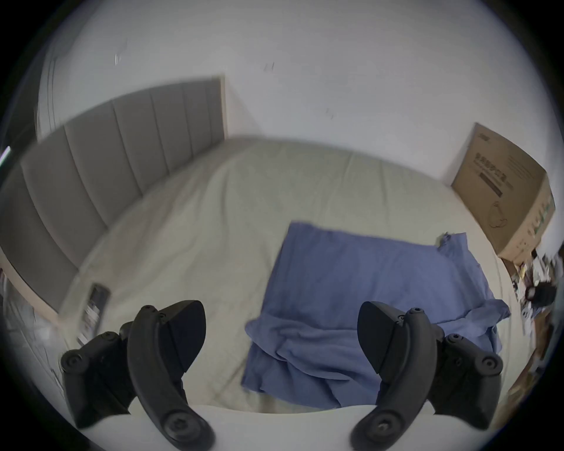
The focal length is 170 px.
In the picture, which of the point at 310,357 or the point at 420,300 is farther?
the point at 420,300

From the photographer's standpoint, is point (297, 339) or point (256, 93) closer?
point (297, 339)

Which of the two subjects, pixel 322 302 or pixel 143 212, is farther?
pixel 143 212

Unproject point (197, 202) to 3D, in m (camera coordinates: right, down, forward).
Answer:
(-0.227, -0.064, 0.407)

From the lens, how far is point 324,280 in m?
0.271

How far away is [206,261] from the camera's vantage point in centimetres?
28.6

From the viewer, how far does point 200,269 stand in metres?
0.273

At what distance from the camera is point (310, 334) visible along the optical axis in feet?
0.671

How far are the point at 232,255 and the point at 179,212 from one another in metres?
0.210

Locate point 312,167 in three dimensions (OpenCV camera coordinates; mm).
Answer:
(110, -214, 578)

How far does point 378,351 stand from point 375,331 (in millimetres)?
12

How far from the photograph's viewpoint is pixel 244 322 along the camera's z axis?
21.6 centimetres

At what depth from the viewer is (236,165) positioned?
1.858 feet

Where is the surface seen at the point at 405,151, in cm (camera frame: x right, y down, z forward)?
(69.1, -42.1, 71.2)

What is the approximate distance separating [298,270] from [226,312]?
139mm

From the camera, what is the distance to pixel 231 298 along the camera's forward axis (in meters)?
0.242

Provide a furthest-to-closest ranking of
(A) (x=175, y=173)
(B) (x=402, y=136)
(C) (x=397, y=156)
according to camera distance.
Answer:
(C) (x=397, y=156) > (B) (x=402, y=136) > (A) (x=175, y=173)

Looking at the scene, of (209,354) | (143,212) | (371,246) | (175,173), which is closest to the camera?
(209,354)

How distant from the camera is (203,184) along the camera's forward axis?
1.557ft

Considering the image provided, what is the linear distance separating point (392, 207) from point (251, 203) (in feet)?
1.345

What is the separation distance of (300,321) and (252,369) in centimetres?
10.0

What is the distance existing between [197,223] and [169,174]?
1.168 feet

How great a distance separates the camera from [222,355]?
0.178m
